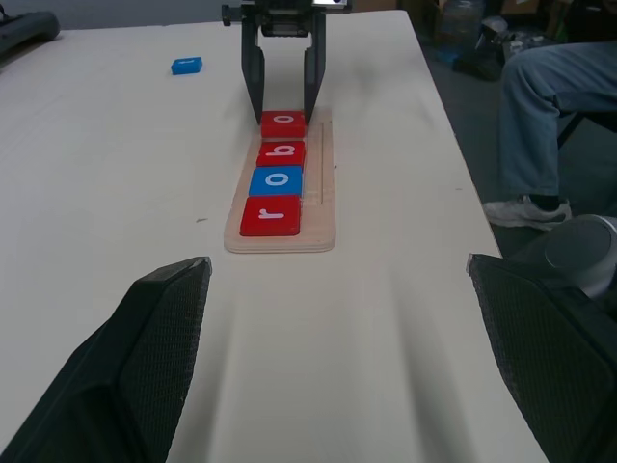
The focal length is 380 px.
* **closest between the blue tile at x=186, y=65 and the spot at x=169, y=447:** The spot at x=169, y=447.
